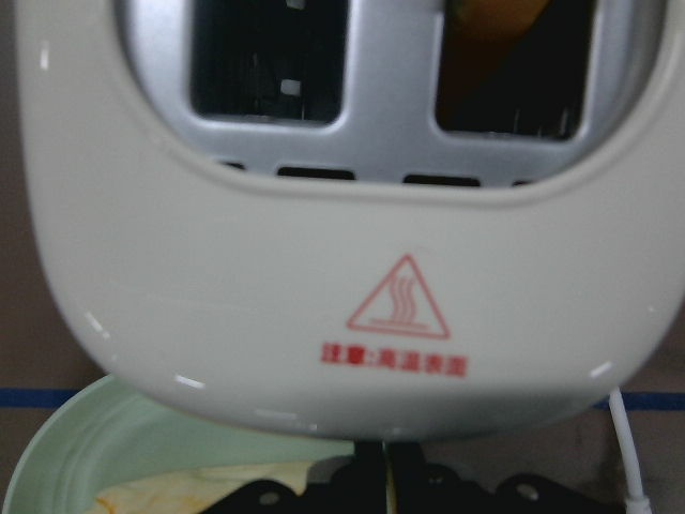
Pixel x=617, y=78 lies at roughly 8.5 centimetres from the camera.
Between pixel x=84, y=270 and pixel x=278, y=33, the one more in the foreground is pixel x=84, y=270.
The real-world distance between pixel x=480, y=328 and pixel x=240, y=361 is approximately 4.2 centimetres.
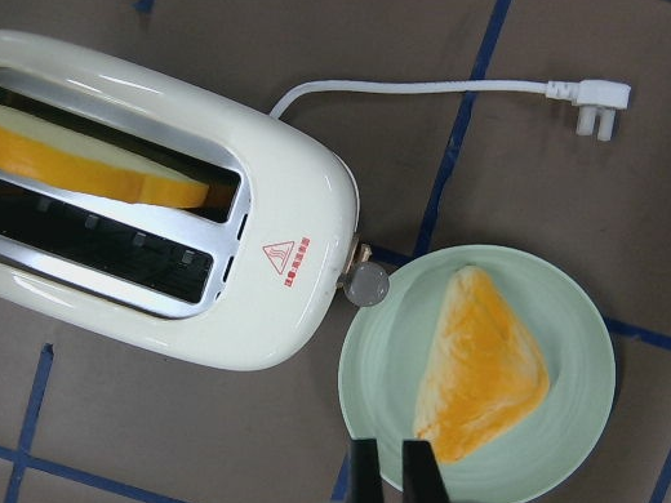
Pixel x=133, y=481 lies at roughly 46.9 centimetres from the camera.
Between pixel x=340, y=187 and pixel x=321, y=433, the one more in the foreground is pixel x=340, y=187.
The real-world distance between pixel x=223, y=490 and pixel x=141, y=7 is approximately 36.7 centimetres.
